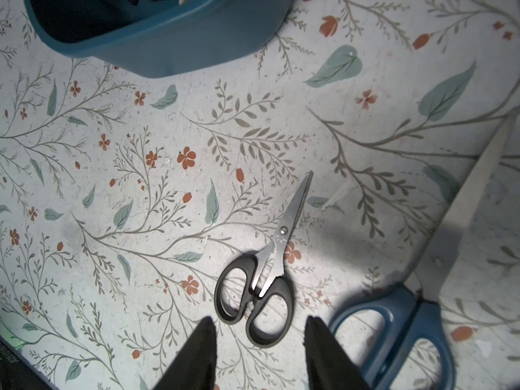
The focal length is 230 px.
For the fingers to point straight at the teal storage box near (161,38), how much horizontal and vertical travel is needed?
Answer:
5.2 centimeters to the left; 10.4 centimeters up.
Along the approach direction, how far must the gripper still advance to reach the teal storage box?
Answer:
7.3 centimeters.
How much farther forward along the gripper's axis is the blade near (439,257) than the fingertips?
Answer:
3.4 centimeters.
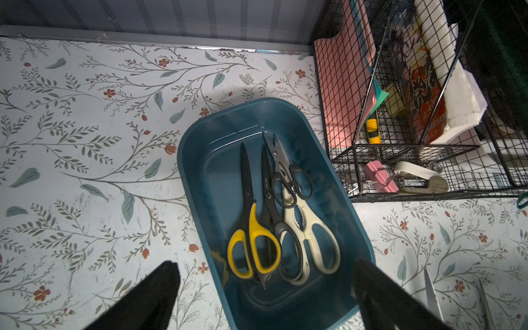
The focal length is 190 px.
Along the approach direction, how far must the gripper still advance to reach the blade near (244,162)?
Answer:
18.4 centimeters.
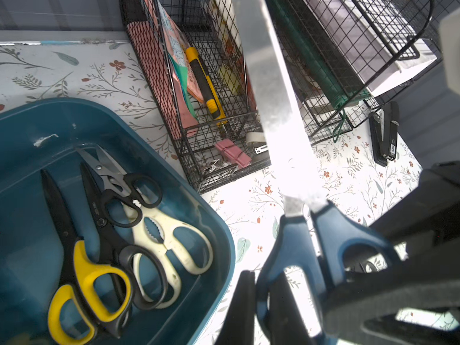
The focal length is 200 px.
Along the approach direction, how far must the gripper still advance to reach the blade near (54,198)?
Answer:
11.0 centimeters.
